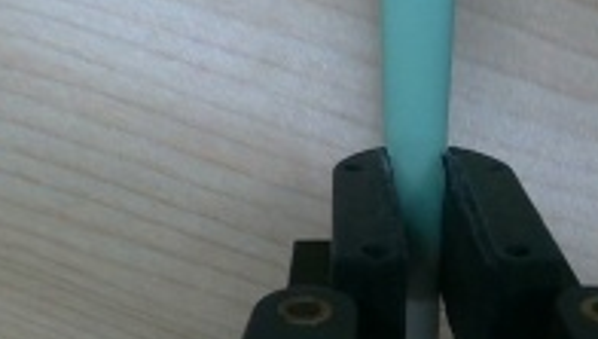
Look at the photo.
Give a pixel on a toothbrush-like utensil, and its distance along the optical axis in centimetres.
(x=419, y=25), 8.6 cm
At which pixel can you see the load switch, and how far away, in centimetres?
This photo doesn't show any load switch.
